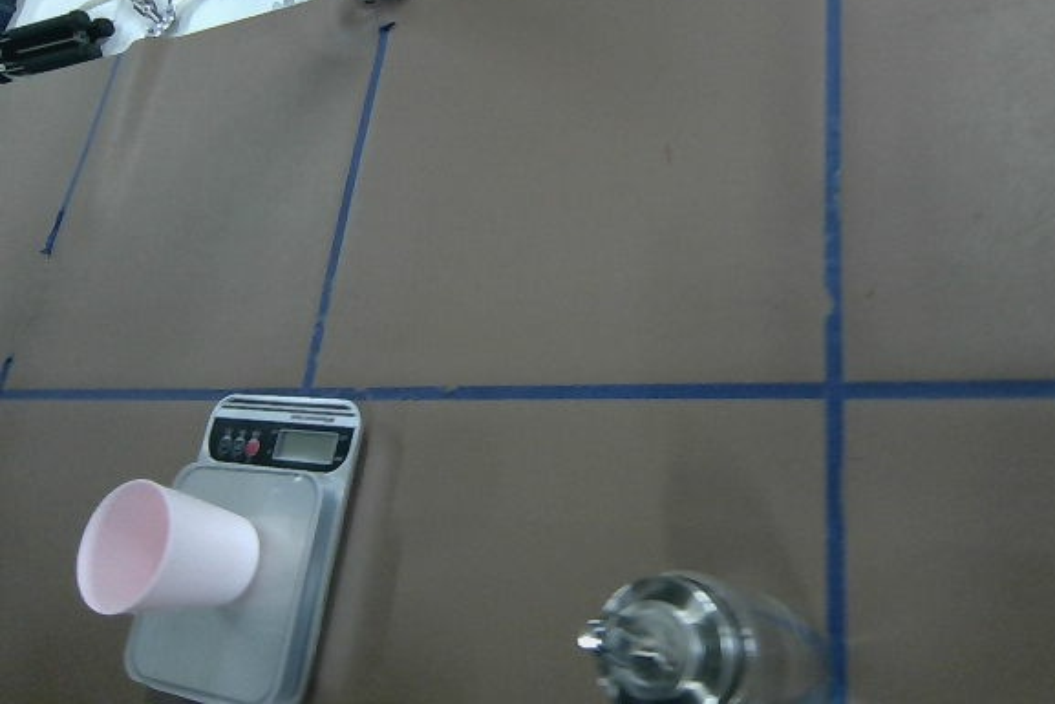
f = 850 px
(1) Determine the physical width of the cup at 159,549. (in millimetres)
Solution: The cup at 159,549: about 68 mm.
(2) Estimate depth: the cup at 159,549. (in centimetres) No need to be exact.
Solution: 53 cm or so.
